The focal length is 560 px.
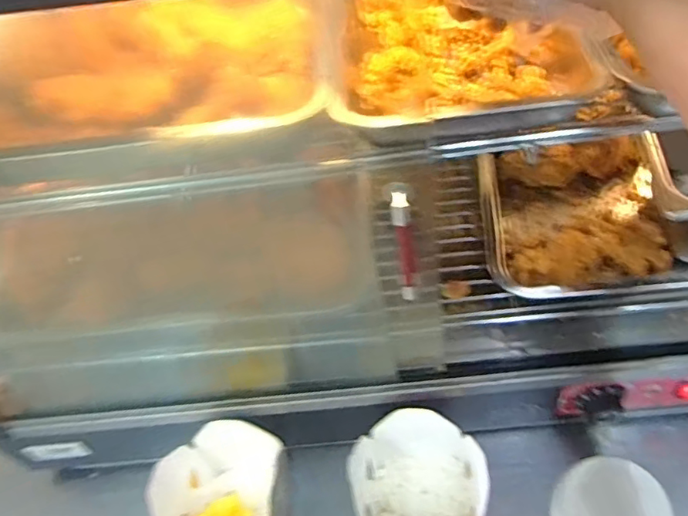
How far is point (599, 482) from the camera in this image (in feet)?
1.805

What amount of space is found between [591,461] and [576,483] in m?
0.033

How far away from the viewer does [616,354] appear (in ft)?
1.838

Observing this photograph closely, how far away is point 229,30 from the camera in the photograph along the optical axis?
0.526 meters

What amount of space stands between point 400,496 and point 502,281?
0.868ft

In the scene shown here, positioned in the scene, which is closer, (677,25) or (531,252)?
(677,25)

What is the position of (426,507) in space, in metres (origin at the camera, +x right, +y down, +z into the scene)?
(0.089, 0.267, 0.579)

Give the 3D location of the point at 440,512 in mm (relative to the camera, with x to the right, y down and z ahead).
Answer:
(101, 268, 568)

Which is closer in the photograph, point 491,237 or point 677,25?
point 677,25

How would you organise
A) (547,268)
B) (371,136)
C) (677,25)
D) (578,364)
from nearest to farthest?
(677,25), (371,136), (547,268), (578,364)

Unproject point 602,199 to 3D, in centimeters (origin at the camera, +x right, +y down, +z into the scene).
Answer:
(29.7, -6.8, 61.5)

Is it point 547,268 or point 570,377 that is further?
point 570,377

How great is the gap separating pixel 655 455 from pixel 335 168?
51.7cm

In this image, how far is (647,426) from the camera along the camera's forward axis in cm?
62.2

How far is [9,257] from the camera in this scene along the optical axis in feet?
1.847

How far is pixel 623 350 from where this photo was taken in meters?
0.559

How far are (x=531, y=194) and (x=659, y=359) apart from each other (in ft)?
0.765

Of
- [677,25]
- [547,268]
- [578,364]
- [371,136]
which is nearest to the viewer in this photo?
[677,25]

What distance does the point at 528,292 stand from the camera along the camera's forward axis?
19.96 inches

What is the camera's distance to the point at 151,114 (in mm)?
504

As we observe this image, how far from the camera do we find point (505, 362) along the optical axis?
22.84 inches

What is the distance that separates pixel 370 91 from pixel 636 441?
1.693ft

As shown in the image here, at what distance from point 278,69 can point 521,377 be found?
0.388 meters
